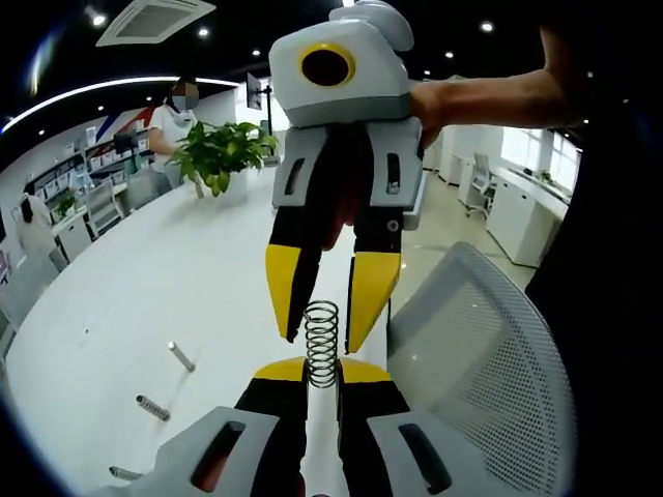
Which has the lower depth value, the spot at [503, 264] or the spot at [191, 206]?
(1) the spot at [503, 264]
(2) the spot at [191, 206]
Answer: (2)
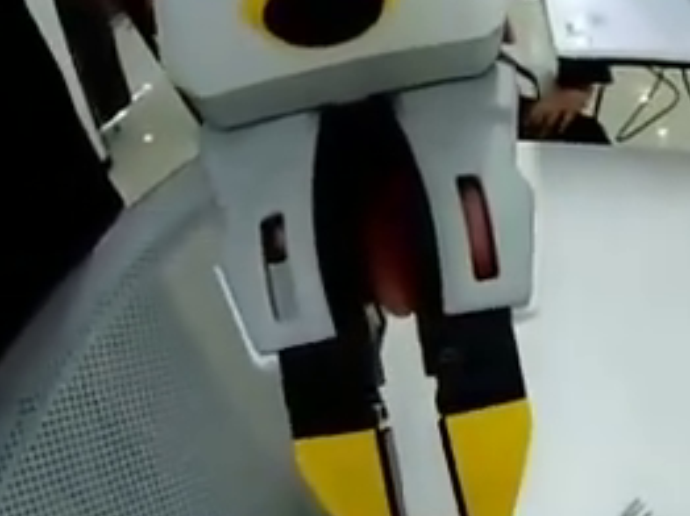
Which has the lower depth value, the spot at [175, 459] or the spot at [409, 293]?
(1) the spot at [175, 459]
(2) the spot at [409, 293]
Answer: (2)
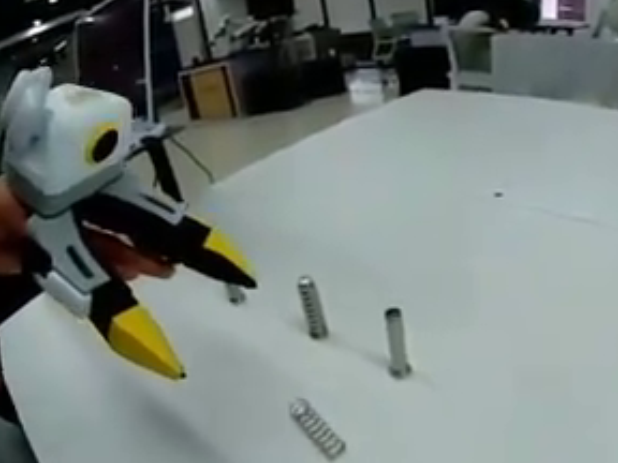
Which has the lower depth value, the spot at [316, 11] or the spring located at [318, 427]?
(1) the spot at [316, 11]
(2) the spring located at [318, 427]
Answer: (2)
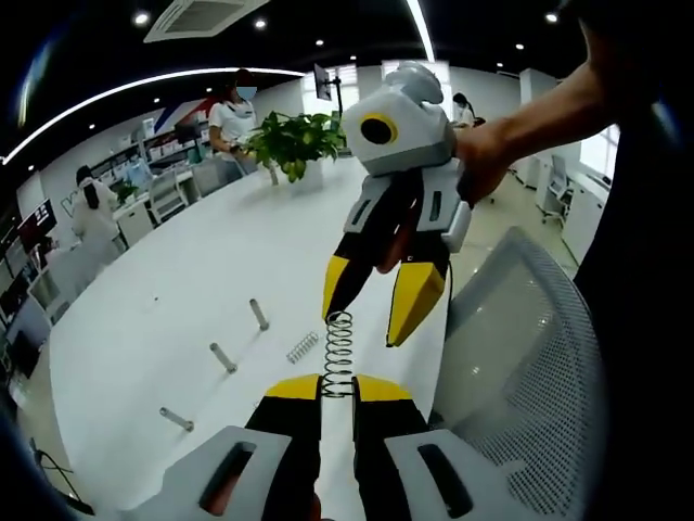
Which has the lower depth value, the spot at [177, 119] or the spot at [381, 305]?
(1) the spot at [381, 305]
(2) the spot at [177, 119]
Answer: (1)
